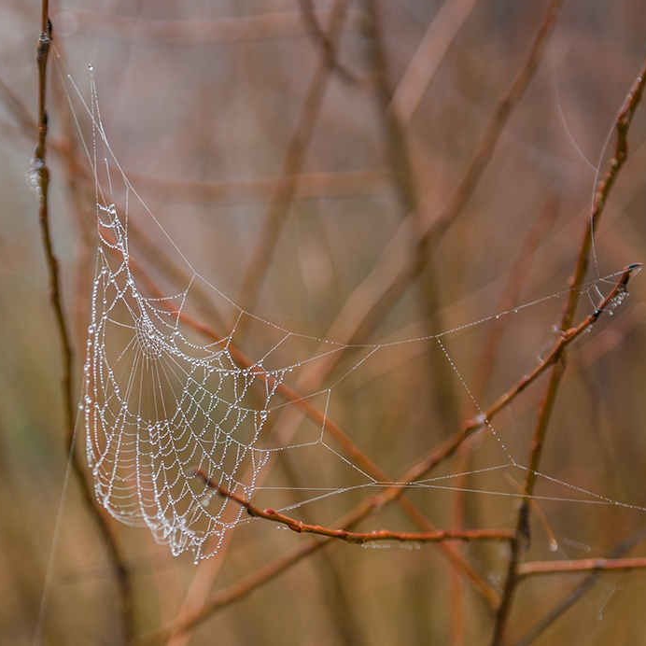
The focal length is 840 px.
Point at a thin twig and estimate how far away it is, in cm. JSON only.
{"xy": [348, 534], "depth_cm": 29.3}
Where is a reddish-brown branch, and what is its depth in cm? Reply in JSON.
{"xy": [332, 432], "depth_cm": 38.4}
